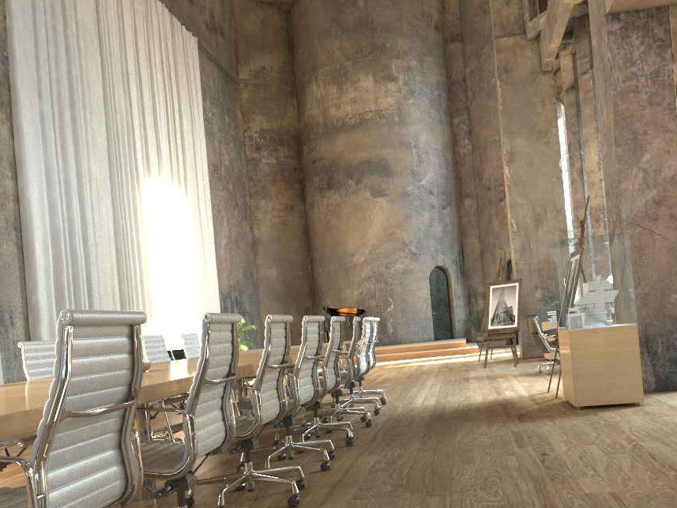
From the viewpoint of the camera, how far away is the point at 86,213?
11905mm

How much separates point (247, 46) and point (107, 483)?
22.1 m

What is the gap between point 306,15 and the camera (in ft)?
74.6

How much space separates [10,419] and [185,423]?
0.88 meters

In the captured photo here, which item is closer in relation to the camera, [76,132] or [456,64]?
[76,132]

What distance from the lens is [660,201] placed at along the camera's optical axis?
700 centimetres

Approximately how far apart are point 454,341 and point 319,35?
1048cm

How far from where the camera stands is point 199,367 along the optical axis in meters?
2.69

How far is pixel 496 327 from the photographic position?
1235 centimetres

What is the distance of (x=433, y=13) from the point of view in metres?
22.7

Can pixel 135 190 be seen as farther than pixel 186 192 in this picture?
No

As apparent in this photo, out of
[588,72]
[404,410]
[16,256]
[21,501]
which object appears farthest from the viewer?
[588,72]

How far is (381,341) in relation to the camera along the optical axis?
20.8 meters

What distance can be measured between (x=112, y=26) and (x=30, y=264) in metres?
5.77

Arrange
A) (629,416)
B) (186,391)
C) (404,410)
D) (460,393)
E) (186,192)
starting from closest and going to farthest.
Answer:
1. (186,391)
2. (629,416)
3. (404,410)
4. (460,393)
5. (186,192)

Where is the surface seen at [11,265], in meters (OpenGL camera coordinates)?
(-4.67, -0.17, -10.10)

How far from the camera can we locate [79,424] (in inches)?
75.5

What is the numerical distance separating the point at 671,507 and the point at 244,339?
17.6m

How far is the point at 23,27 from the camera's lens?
11.0 metres

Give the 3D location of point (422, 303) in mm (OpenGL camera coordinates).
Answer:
(2534, -1506, -20902)

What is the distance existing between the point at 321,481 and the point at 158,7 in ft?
47.8

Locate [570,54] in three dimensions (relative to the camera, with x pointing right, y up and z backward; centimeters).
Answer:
(492, 418, -1512)

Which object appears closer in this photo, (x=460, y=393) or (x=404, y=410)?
(x=404, y=410)
